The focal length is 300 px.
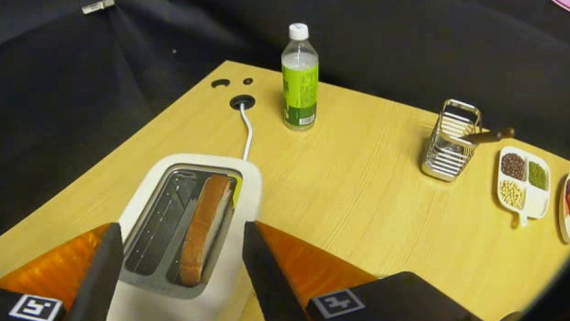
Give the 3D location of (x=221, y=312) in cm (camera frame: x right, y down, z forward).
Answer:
(-3.5, 13.0, 19.4)

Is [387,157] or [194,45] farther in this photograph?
[194,45]

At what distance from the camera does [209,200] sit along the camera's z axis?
0.217 meters

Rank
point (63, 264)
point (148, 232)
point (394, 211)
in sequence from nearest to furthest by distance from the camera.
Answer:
point (63, 264), point (148, 232), point (394, 211)

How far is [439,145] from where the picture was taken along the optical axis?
45.1 cm

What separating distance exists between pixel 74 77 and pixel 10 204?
0.486 meters

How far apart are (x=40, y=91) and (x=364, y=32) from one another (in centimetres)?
82.3

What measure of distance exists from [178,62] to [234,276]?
0.821 metres

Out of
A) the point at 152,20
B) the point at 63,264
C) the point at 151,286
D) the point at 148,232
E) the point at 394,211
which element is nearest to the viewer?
the point at 63,264

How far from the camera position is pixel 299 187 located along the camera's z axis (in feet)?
1.530

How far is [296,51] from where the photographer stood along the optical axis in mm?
444

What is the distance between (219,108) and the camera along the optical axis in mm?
600

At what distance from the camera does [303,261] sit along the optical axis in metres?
0.121

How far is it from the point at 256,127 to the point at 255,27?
11.89 inches

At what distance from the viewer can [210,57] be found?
78.1cm

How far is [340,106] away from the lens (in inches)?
23.48

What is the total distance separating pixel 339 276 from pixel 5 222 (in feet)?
3.140

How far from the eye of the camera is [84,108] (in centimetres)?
72.6

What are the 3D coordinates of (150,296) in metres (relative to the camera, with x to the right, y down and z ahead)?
(-0.088, 0.123, 0.191)

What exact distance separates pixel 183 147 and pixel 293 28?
0.998ft

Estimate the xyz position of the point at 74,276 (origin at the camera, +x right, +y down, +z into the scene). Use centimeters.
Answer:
(-7.2, 5.5, 8.5)

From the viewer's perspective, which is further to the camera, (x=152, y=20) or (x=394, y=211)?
(x=152, y=20)
